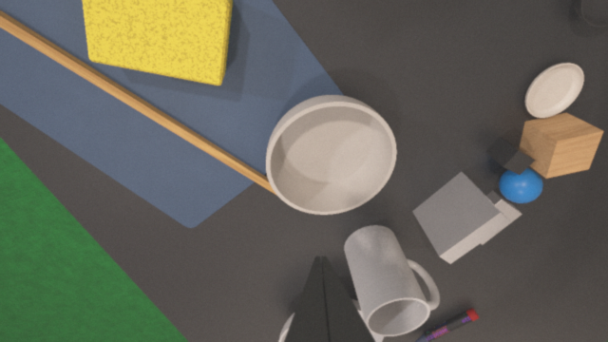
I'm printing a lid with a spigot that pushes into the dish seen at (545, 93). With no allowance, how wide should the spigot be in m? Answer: 0.055 metres
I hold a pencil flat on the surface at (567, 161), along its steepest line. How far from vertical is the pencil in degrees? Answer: 90°
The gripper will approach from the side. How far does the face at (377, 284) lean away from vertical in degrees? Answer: 0°
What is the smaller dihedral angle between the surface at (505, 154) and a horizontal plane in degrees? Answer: 90°
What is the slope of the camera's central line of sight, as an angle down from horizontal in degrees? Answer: 56°
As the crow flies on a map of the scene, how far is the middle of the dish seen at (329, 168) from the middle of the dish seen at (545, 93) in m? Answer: 0.241 metres
